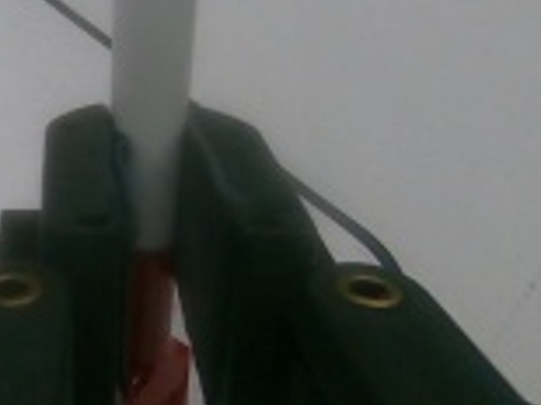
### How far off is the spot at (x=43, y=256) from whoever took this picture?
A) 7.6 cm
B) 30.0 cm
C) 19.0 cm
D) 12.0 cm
A

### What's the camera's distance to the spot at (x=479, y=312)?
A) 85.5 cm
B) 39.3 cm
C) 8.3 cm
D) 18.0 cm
D

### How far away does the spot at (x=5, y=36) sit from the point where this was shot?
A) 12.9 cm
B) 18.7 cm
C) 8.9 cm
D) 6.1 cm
B

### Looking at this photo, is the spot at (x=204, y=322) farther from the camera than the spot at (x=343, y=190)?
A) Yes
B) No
B

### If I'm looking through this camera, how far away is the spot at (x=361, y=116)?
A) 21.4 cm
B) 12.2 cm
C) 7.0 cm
A

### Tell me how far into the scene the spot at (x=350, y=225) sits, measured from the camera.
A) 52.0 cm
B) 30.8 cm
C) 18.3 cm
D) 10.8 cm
C

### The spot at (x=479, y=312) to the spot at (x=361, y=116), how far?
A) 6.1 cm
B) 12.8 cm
A

